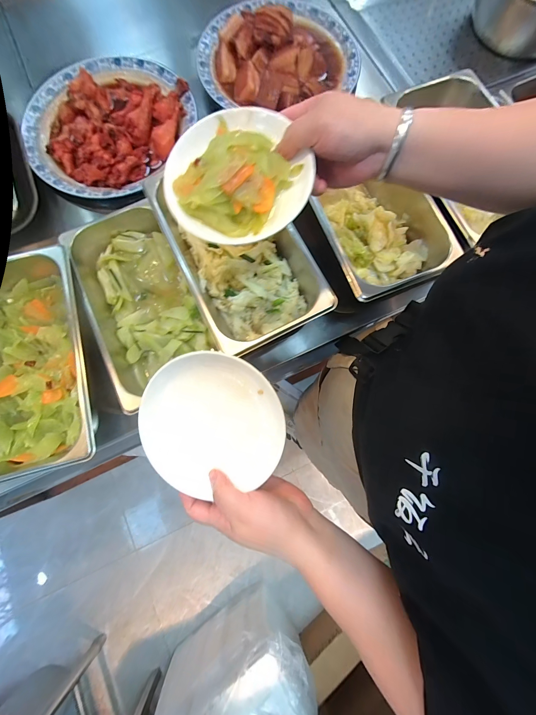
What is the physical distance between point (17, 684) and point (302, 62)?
7.602 feet

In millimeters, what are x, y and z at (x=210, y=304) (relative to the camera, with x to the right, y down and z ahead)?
(-92, -84, 425)

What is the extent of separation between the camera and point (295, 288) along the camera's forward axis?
432 millimetres

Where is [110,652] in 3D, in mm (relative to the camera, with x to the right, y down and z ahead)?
(-641, 1201, 1086)

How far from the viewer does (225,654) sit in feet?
2.861

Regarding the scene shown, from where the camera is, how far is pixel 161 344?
1.404ft

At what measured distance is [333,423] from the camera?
403mm

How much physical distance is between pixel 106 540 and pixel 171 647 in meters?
0.505

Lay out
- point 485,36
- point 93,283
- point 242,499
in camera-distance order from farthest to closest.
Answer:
1. point 485,36
2. point 93,283
3. point 242,499

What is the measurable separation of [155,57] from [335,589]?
5.853 ft

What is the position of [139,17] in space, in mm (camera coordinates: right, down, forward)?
(-471, -1241, 973)

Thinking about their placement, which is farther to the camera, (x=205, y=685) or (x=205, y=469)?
(x=205, y=685)

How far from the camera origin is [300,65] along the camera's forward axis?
1.909 ft

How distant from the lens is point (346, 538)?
26.1cm

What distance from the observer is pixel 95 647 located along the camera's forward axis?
105.3cm

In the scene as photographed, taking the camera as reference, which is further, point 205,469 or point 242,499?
point 205,469

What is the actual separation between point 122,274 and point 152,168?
0.850 feet

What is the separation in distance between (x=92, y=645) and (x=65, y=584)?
0.273m

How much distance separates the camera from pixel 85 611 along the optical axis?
1145mm

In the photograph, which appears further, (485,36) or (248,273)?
(485,36)

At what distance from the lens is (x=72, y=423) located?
1.329 ft

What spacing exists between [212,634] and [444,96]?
163.3 cm

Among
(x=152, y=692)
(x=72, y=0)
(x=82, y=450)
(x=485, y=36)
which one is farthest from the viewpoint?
(x=152, y=692)
